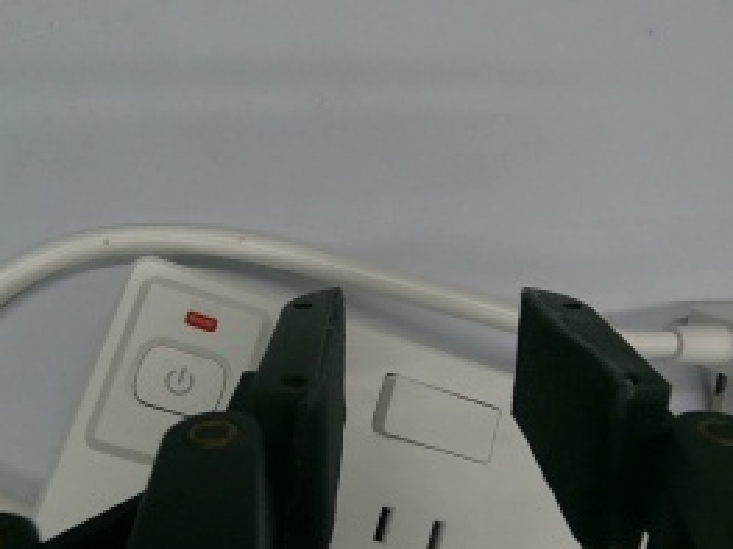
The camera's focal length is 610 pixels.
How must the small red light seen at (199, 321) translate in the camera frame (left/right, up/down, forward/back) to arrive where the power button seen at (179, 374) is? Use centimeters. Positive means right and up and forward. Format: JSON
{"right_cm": -0.3, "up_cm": -1.1, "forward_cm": -0.3}
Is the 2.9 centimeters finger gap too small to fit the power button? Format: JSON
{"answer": false}
